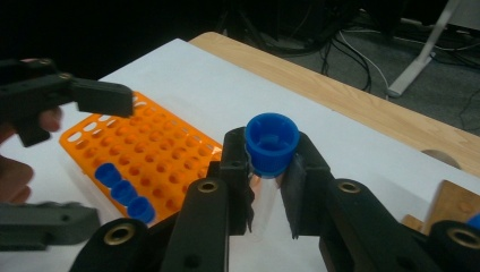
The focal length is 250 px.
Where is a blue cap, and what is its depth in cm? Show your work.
Pixel: (272, 141)
Opposite edges: (256, 174), (279, 115)
Size in pixels = sqrt((279 - 256)^2 + (174 - 115)^2) = 63 px
Physical size: about 2.3 cm
Depth = focal length * physical size / size in pixels = 250 * 2.3 / 63 = 9.1 cm
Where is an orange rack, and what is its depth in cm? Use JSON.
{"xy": [140, 147], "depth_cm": 30.6}
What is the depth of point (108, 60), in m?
1.03
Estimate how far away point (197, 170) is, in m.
0.27
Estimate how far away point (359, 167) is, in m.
0.31
